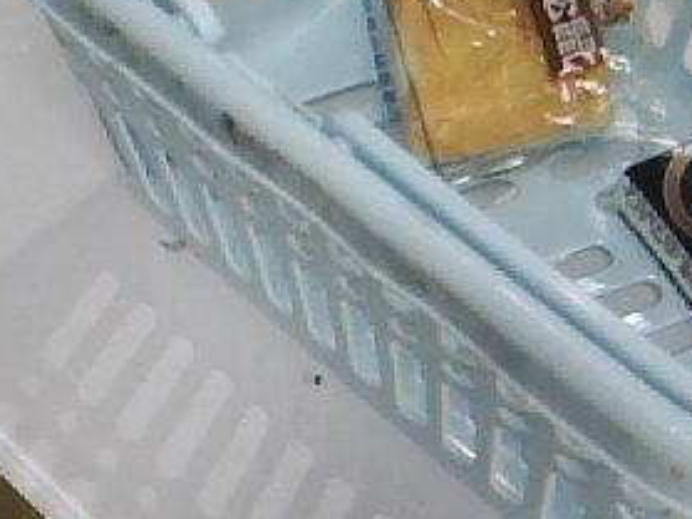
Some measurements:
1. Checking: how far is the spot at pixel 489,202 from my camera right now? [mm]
446 mm
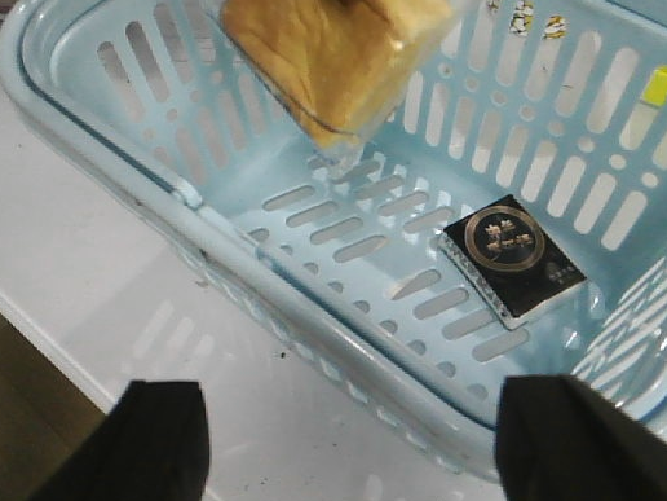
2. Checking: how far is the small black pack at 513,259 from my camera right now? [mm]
386 mm
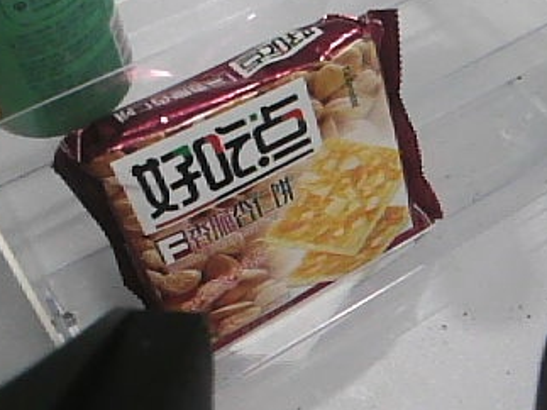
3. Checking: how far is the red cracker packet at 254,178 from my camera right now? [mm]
334 mm
